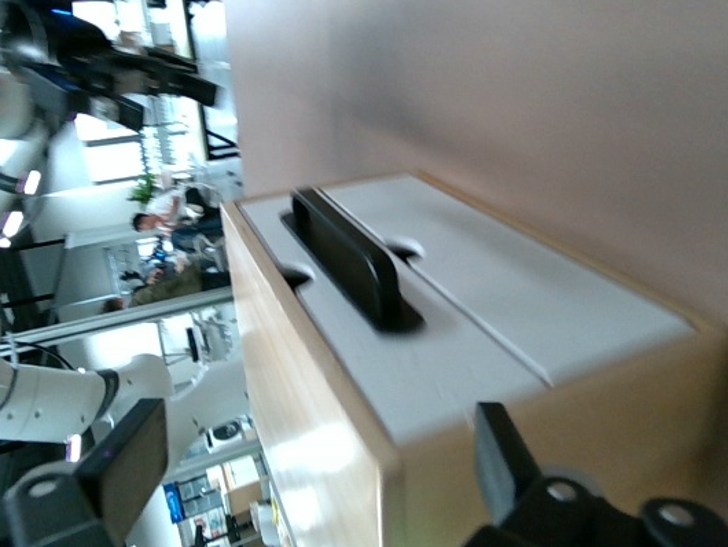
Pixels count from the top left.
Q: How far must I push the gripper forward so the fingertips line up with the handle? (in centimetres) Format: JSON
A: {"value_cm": 14}
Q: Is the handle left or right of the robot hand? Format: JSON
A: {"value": "right"}
